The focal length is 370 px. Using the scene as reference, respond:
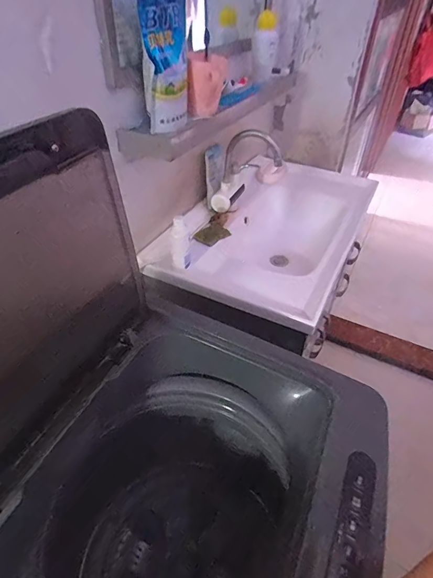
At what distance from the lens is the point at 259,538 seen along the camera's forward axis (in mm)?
850

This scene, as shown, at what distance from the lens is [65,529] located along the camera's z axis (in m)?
0.773

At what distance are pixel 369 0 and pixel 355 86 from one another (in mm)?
221

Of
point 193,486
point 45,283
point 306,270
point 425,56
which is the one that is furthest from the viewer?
point 425,56

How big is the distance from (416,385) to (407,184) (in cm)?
149.5

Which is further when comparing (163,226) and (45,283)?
(163,226)

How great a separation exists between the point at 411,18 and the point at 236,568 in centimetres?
237.4

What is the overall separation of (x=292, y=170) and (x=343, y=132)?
8.28 inches

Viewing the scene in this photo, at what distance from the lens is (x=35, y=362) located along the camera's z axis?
0.662 metres

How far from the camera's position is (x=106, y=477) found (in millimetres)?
862

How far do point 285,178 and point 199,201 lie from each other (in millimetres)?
390

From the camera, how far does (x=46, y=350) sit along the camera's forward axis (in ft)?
2.218

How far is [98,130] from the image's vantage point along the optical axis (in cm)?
45.8

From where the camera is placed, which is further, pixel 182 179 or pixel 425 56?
pixel 425 56

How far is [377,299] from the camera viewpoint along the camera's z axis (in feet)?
6.361

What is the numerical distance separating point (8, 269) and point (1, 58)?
32.6cm

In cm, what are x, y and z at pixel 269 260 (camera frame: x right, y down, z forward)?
(17.3, -9.3, 119.1)

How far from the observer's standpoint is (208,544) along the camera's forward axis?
33.05 inches

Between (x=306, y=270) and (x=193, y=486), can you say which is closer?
(x=193, y=486)

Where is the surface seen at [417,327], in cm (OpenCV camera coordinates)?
(99.4, 18.8, 181.7)

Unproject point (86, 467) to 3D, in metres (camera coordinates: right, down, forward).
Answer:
(-0.302, 0.415, 0.854)

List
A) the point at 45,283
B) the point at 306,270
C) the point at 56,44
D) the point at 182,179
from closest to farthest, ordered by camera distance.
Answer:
the point at 56,44, the point at 45,283, the point at 182,179, the point at 306,270

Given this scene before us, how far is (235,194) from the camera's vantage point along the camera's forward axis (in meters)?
1.077
